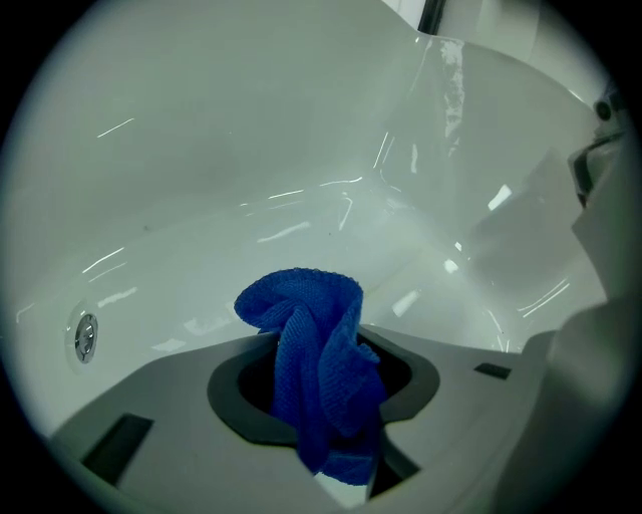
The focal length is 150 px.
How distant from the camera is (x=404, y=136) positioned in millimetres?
235

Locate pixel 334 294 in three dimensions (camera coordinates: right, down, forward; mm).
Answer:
(8, 24, 93)

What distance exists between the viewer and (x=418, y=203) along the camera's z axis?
0.255m

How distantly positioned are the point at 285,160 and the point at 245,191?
0.077 meters

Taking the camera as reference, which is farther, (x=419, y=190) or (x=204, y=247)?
(x=419, y=190)

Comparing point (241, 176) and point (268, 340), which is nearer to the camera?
point (268, 340)

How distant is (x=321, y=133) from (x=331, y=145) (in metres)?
0.029

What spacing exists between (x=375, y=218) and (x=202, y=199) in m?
0.268

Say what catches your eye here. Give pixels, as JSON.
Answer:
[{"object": "cloth", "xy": [306, 331]}, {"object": "drain", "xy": [86, 336]}]

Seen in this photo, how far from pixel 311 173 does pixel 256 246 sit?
154mm

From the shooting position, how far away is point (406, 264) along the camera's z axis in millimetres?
221

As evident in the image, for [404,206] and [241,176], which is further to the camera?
[404,206]

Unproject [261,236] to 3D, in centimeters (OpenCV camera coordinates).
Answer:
(-7.7, -2.6, 18.8)

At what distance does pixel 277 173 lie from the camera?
0.207m

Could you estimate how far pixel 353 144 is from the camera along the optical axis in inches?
9.72

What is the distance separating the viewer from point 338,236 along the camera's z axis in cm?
22.0

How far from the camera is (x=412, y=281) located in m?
0.206

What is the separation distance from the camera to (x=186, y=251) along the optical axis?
15.5 centimetres
